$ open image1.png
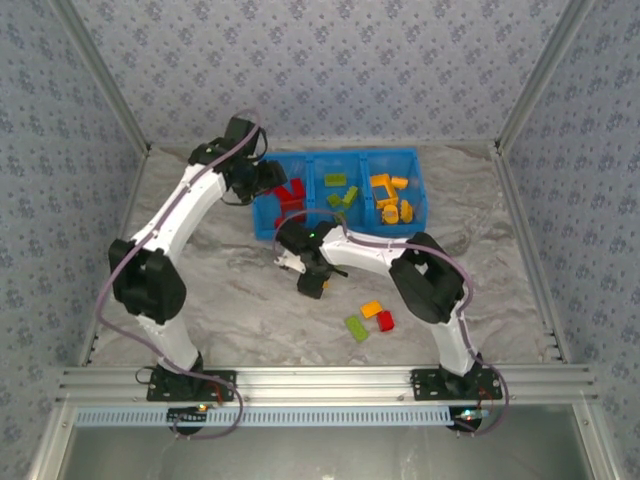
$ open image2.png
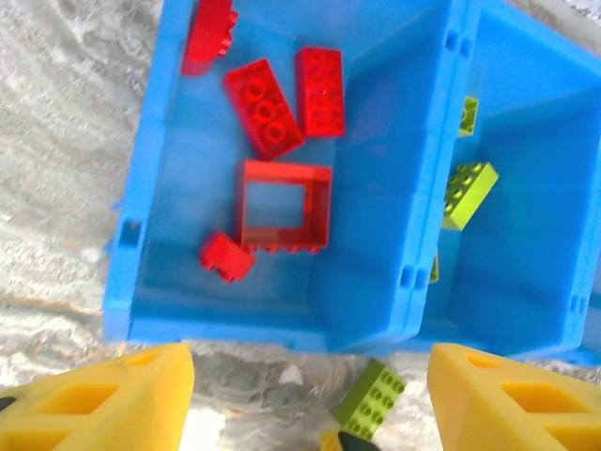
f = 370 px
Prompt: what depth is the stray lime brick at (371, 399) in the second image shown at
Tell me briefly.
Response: About 31.4 centimetres from the camera.

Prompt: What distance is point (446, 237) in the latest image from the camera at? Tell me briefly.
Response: Looks like 34.9 centimetres.

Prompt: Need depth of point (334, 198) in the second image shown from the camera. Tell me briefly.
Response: I'd say 28.4 centimetres.

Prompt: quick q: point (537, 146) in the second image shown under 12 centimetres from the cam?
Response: nope

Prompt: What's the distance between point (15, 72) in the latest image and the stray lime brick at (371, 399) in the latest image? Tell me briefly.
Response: Close to 34.8 centimetres.

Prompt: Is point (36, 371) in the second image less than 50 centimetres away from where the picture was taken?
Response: yep

